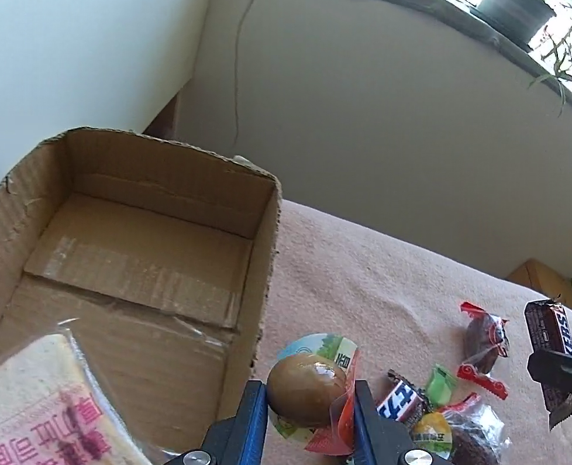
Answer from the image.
quick check: the spot at (141, 337) or the spot at (159, 43) closer to cam?
a. the spot at (159, 43)
b. the spot at (141, 337)
=> b
Given the spot at (173, 172) and the spot at (362, 267), return the one closer to the camera.
a. the spot at (362, 267)
b. the spot at (173, 172)
=> b
Depth to the spot at (482, 385), please.
a. 134 mm
b. 413 mm
c. 236 mm
=> c
Compute the depth of the spot at (197, 58) in camera coordinates.
a. 320 mm
b. 626 mm
c. 164 mm
=> b
What depth would a depth sensor at the camera report for the spot at (413, 27)?
a. 520 mm
b. 339 mm
=> a
How far is the spot at (482, 385) away from the spot at (197, 58)?
a. 470 mm
b. 684 mm
=> b
